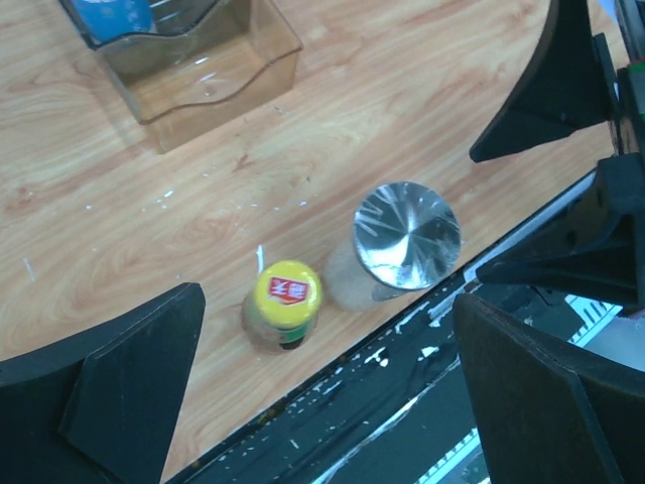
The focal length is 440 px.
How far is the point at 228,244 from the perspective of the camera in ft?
1.32

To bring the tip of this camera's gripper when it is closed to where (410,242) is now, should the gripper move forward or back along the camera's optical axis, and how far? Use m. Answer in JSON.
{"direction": "forward", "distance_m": 0.113}

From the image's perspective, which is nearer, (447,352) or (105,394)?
(105,394)

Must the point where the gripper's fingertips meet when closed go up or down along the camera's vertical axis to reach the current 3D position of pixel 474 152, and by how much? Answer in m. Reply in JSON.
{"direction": "up", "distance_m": 0.078}

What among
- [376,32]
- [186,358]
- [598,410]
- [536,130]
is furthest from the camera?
[376,32]

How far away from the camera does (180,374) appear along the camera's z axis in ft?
0.43

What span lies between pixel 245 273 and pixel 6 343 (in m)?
0.20

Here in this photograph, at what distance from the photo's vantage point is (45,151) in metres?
0.40

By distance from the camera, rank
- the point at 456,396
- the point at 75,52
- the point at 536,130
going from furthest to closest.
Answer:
the point at 75,52
the point at 456,396
the point at 536,130

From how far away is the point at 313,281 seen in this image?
0.692 feet

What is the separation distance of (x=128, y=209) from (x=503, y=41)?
0.46 meters

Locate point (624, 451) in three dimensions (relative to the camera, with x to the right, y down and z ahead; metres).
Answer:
(0.044, 0.030, 0.061)

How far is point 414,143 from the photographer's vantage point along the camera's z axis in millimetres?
459

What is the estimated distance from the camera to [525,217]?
0.46 metres

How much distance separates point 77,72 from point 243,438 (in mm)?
377

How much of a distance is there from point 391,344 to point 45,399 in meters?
0.35

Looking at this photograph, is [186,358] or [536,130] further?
[536,130]

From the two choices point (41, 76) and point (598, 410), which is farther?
point (41, 76)

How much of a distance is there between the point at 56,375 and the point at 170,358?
0.164 ft

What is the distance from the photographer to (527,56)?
1.681 ft

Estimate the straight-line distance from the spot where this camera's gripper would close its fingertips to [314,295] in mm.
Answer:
61

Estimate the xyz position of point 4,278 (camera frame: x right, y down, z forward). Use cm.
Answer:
(-26.9, 3.1, 36.7)

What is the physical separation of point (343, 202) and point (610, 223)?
0.29m

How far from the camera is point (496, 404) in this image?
109 millimetres

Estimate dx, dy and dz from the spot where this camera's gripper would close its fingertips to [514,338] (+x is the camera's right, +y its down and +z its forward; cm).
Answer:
(4.3, 0.2, -4.9)

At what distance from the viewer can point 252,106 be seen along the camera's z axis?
43.2 cm

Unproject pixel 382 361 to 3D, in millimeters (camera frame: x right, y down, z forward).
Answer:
(55, 109, 395)
